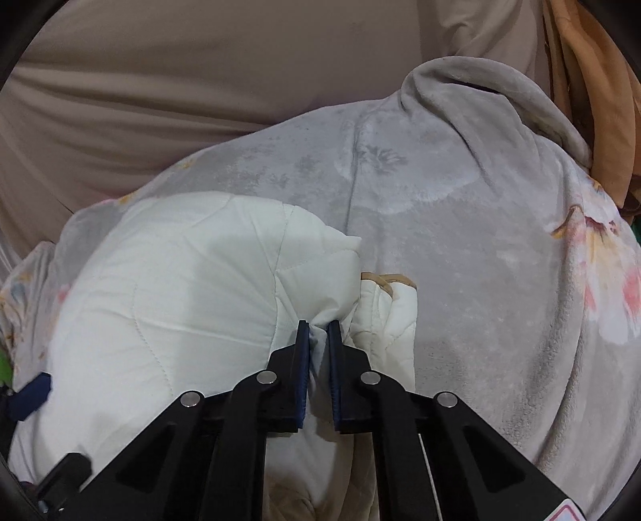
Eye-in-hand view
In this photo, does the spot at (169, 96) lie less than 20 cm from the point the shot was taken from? No.
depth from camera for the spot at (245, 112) Around 38.7 cm.
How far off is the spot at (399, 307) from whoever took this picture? Around 13.3 cm.
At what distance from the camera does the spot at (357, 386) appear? Around 7.6 cm.
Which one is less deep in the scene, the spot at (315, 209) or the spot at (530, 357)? The spot at (530, 357).
